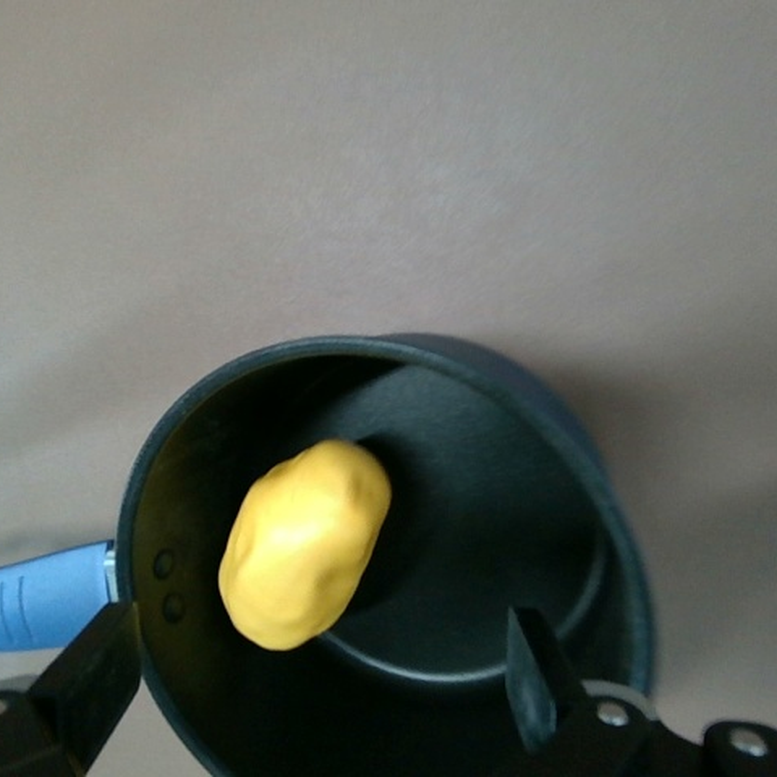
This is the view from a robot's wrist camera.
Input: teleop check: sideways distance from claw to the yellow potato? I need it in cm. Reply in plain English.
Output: Roughly 0.8 cm to the left.
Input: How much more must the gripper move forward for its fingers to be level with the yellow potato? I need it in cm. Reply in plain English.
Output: 4.2 cm forward.
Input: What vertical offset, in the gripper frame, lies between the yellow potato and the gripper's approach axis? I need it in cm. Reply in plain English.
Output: It's 1.4 cm up.
